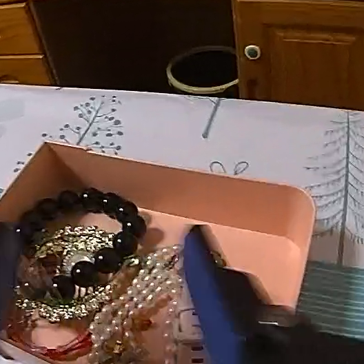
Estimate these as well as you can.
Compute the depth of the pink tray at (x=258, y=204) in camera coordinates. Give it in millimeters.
Its depth is about 237 mm.

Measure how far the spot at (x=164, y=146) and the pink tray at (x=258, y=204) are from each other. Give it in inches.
Somewhere around 4.3 in.

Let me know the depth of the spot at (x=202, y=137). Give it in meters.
Somewhere near 0.323 m.

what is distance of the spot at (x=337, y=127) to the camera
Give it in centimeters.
The camera is 31.5 cm from the spot at (x=337, y=127).

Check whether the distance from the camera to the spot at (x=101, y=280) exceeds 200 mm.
yes

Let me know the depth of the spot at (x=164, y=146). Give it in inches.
Somewhere near 12.6 in.

